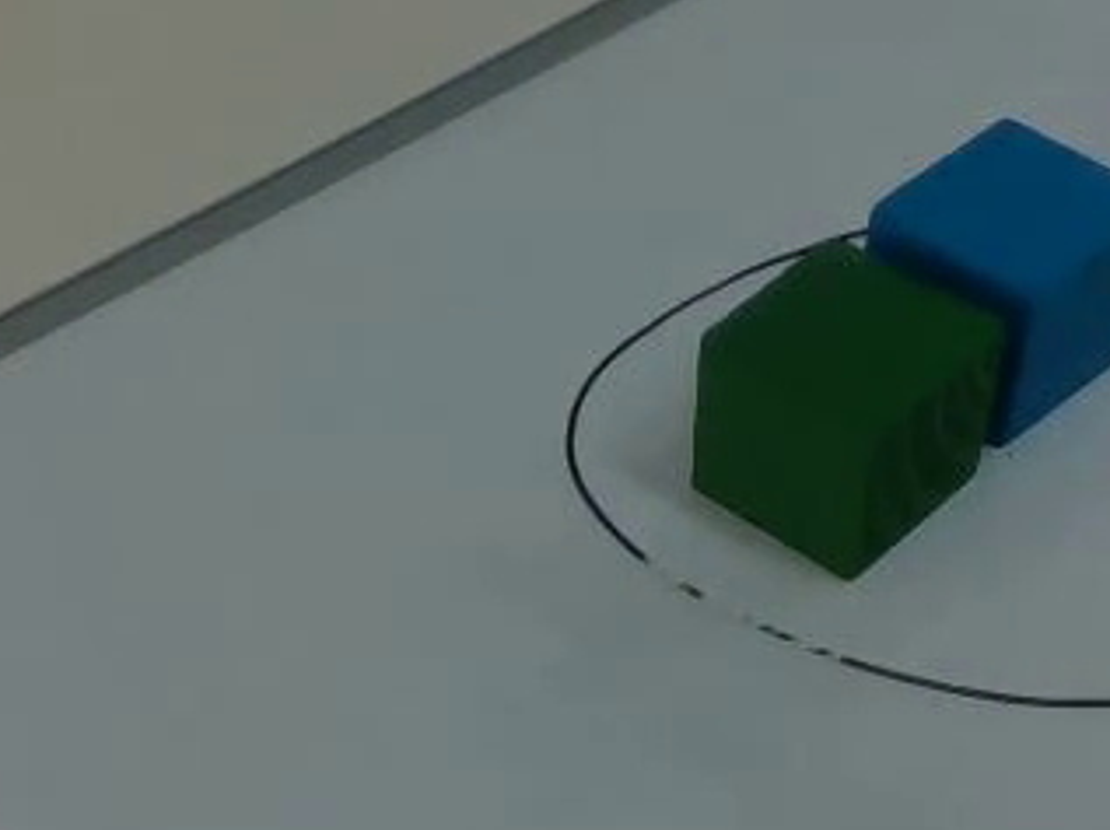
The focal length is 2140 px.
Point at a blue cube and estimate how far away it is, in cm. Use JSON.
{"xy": [1017, 222], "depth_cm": 50.6}
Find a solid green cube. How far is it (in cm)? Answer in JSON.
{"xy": [849, 379], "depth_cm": 47.6}
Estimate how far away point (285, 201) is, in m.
0.623
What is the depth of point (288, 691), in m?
0.500
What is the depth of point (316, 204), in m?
0.620
